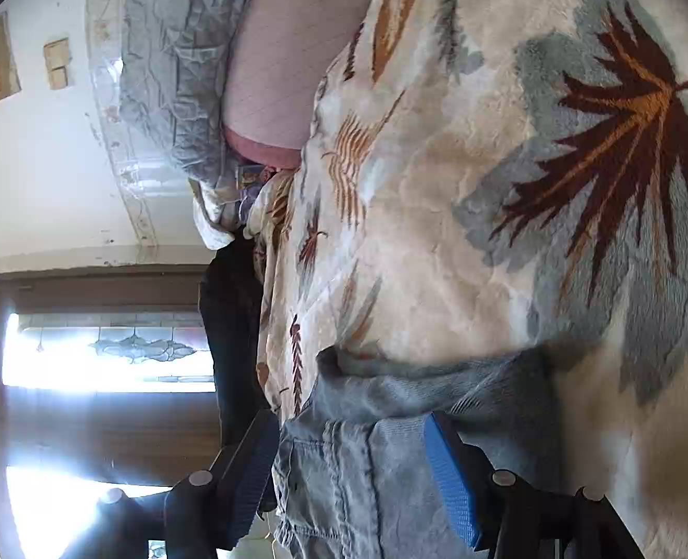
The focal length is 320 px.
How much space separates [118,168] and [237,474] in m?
1.17

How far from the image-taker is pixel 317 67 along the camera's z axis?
1.361ft

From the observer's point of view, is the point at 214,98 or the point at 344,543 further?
the point at 214,98

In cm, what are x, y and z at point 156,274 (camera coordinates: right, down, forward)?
(-86.7, -5.5, 129.9)

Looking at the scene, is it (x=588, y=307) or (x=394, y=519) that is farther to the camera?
(x=394, y=519)

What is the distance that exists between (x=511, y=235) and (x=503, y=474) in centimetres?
8.8

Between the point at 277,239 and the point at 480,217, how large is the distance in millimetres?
541

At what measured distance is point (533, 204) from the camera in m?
0.10

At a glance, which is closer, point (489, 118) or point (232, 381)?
point (489, 118)

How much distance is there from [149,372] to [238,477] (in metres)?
1.37

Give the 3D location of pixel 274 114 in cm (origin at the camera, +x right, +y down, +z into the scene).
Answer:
(-12.1, -30.0, 50.6)

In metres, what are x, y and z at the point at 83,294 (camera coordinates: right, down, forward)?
(-1.224, 0.011, 1.133)

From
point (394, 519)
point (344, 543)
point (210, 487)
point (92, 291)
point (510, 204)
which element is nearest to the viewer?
point (210, 487)

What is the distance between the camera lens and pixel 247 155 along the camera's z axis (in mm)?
623

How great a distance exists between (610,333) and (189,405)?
133.4 centimetres

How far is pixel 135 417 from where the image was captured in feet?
3.22

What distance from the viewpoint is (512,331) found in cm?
11.1

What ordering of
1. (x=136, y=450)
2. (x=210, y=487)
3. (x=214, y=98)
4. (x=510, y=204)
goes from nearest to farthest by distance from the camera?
(x=210, y=487), (x=510, y=204), (x=214, y=98), (x=136, y=450)

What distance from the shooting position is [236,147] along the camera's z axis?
2.002ft

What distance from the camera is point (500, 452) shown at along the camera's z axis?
0.09m

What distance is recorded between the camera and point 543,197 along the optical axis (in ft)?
0.33

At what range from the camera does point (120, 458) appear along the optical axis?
0.89 metres

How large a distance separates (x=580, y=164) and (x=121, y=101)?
0.90m
